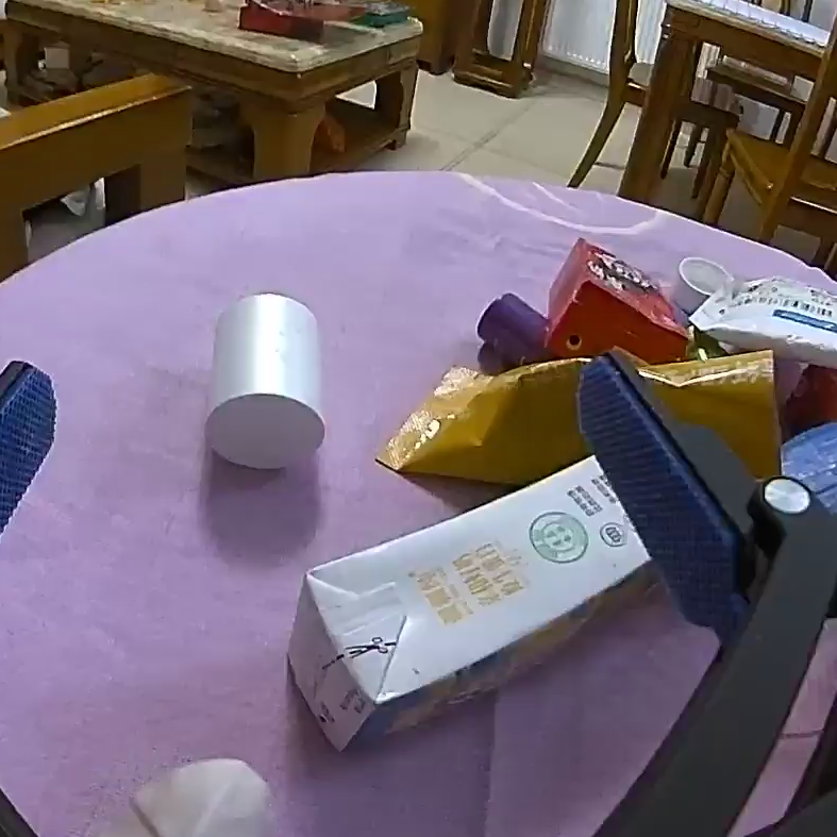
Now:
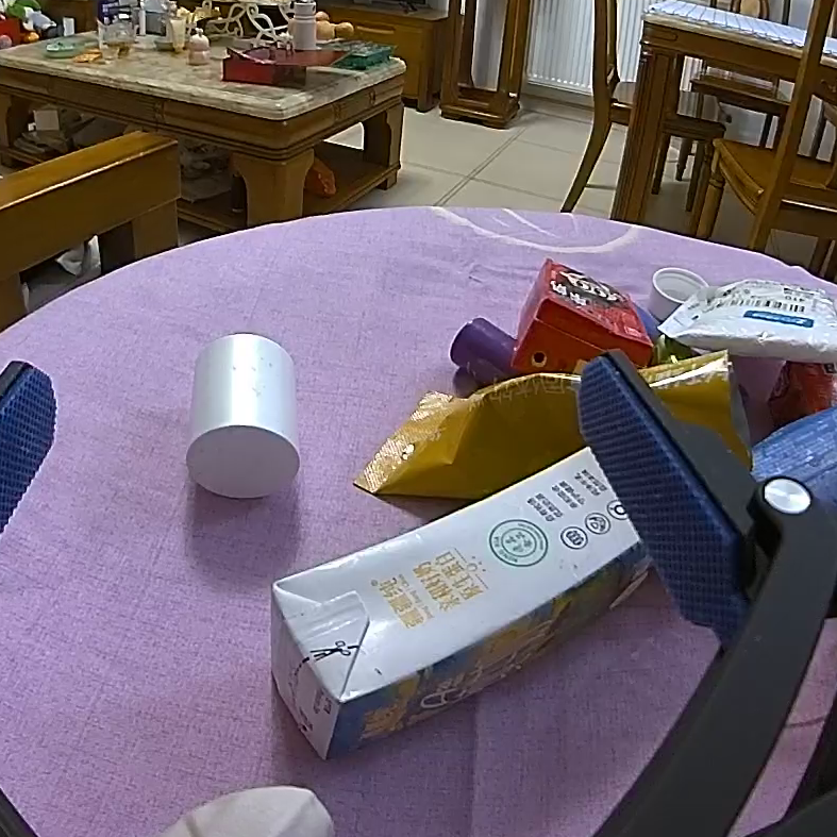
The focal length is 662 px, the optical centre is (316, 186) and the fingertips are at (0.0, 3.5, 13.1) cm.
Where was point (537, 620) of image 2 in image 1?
[573, 619]
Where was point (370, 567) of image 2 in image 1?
[408, 557]
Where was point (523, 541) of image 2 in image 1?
[563, 536]
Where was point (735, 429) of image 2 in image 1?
[770, 431]
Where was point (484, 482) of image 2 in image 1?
[513, 467]
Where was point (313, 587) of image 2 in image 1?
[349, 577]
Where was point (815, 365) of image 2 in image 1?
[836, 371]
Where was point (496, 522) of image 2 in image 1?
[536, 515]
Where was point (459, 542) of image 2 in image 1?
[500, 534]
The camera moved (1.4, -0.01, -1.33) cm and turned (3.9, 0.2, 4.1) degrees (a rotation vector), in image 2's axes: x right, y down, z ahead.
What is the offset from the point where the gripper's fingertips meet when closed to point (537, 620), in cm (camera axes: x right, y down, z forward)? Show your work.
Match in image 1: (573, 619)
Lens distortion: too large to triangulate
Depth: about 13.3 cm
Right of the camera: about 5.5 cm
Down from the camera: about 10.9 cm
Offset = (right, down, depth) - fingertips = (5.5, 10.9, 13.3) - (0.0, 3.5, 13.1) = (5.5, 7.4, 0.2) cm
If I closed now, would that point be between the fingertips? no
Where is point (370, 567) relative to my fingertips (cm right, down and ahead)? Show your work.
Match in image 1: (408, 557)
Lens distortion: too large to triangulate
Depth: about 14.2 cm
Right of the camera: about 1.3 cm
Down from the camera: about 9.3 cm
Offset = (right, down, depth) - fingertips = (1.3, 9.3, 14.2) - (0.0, 3.5, 13.1) = (1.3, 5.8, 1.1) cm
If I closed now, would that point be between the fingertips? no
